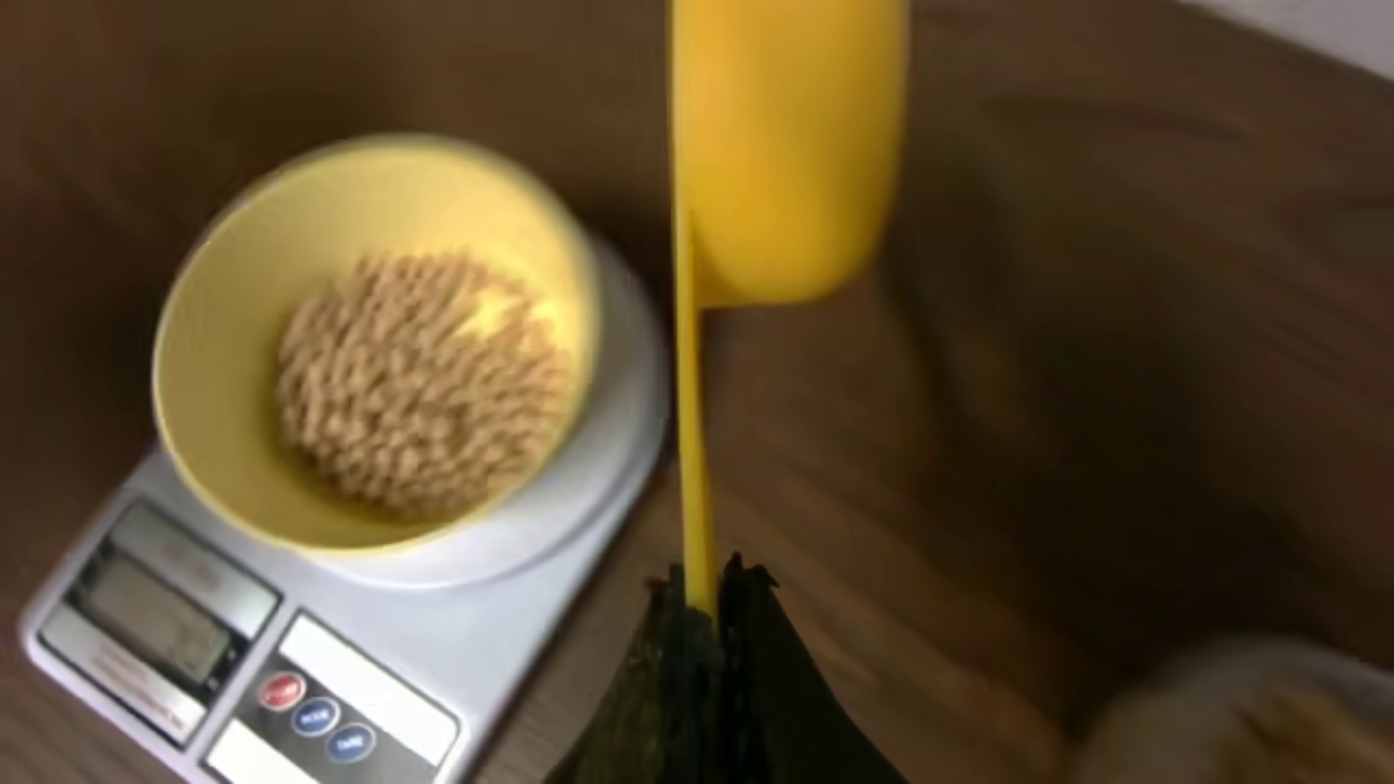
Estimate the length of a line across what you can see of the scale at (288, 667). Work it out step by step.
True size ~ 19.7 cm
Edges: (96, 711), (655, 456)
Size in pixels = sqrt((655 - 96)**2 + (711 - 456)**2) = 614 px
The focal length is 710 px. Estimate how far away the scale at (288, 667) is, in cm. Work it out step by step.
Depth = focal length * true size / size in pixels = 710 * 19.7 / 614 = 22.8 cm
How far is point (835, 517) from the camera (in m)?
0.258
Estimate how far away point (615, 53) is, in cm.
32.4
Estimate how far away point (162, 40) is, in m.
0.327
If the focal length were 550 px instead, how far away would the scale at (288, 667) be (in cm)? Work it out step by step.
Depth = focal length * true size / size in pixels = 550 * 19.7 / 614 = 17.6 cm
